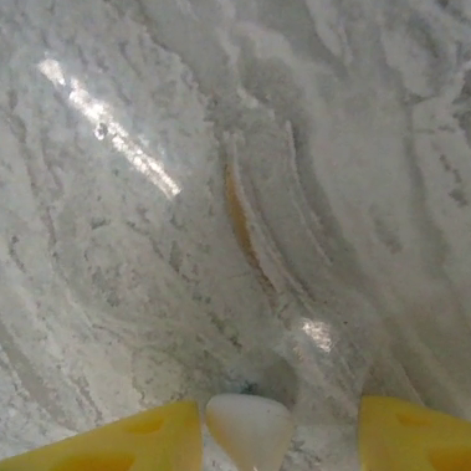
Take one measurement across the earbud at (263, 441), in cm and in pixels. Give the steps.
Actual size ≈ 1.3 cm
Endpoints: (232, 459), (292, 425)
Apparent size = √((292 - 232)² + (459 - 425)²) = 69 px
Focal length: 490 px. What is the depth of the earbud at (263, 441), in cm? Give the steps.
Depth = focal length · actual size / apparent size = 490 · 1.3 / 69 = 9.2 cm
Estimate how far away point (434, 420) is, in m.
0.078
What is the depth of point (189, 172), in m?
0.077
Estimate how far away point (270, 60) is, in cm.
6.8
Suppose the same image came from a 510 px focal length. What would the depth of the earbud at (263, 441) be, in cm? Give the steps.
Depth = focal length · actual size / apparent size = 510 · 1.3 / 69 = 9.6 cm
